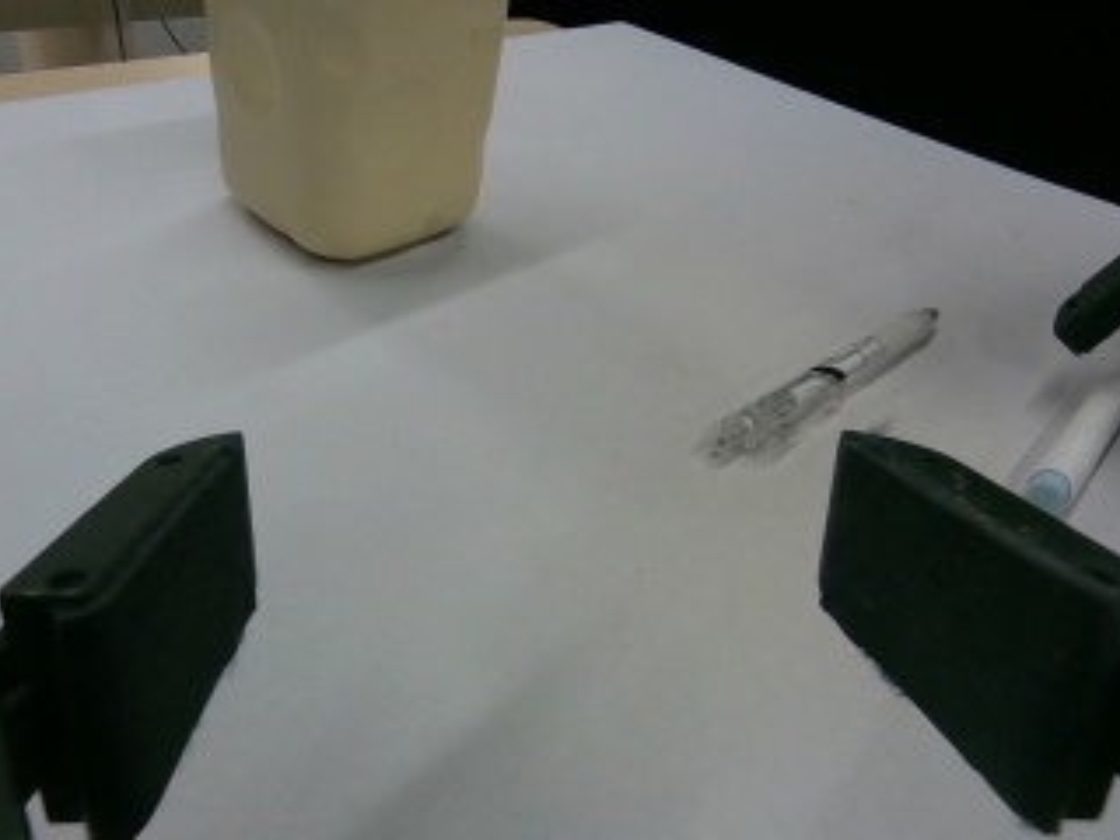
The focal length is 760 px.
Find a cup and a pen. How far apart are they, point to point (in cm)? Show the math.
Cup: at (358, 117), depth ≈ 23.8 cm
Pen: at (827, 383), depth ≈ 25.5 cm
Gap in the image plane ≈ 17.6 cm
Depth gap = 25.5 - 23.8 = 1.7 cm
Total distance = √(gap in the image plane² + depth gap²) = √(17.6² + 1.7²) = 17.7 cm
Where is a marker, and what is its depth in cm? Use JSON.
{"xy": [1090, 428], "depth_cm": 26.1}
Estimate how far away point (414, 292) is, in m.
0.280
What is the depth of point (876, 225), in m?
0.382
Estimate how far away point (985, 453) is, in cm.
25.2
